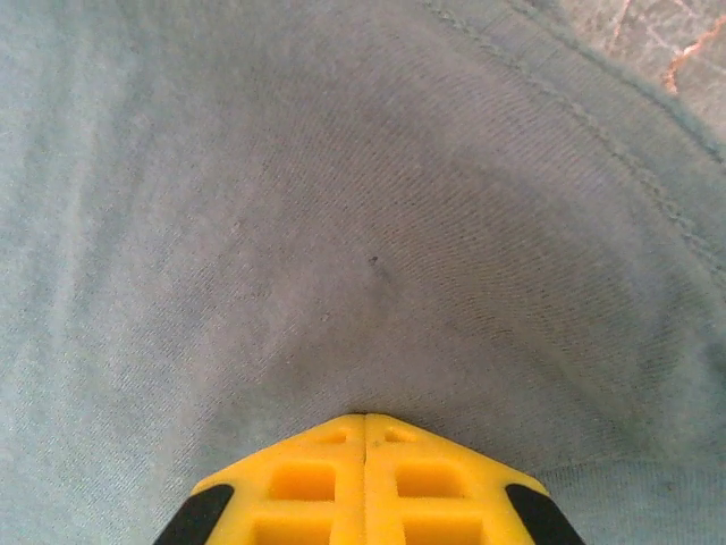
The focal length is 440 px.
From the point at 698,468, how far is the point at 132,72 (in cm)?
13.2

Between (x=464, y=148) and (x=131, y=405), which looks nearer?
(x=464, y=148)

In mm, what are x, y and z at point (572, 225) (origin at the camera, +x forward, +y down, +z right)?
(77, -8, 36)

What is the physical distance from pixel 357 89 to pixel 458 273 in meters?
0.038

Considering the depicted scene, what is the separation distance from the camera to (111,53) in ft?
0.279

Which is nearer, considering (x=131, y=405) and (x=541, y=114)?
(x=541, y=114)

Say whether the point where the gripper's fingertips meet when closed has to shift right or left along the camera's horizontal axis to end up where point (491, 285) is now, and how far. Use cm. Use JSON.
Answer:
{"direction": "right", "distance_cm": 2.3}

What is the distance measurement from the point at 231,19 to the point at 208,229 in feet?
0.129

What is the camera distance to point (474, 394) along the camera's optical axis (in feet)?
0.287

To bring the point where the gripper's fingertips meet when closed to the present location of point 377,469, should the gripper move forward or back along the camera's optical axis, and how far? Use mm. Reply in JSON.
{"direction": "back", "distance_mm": 25}

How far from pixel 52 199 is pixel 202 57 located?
46mm

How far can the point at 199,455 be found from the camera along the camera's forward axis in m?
0.103

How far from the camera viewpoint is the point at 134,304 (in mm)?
97

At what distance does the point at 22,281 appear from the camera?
0.101 meters

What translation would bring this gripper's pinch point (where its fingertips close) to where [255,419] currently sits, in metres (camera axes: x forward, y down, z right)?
(0.004, -0.002, -0.025)

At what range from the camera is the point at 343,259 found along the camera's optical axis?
0.282 ft

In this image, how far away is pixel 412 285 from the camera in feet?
0.278

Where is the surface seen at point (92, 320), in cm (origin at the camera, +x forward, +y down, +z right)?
(10.0, 1.2, -6.2)

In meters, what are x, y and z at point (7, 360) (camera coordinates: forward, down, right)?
(0.107, 0.022, -0.088)

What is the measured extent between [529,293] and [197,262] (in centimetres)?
6.6

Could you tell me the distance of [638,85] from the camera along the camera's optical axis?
0.071 meters

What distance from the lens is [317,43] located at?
0.256ft

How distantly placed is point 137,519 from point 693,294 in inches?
5.25

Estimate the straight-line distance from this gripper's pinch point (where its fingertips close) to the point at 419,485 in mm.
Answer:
22
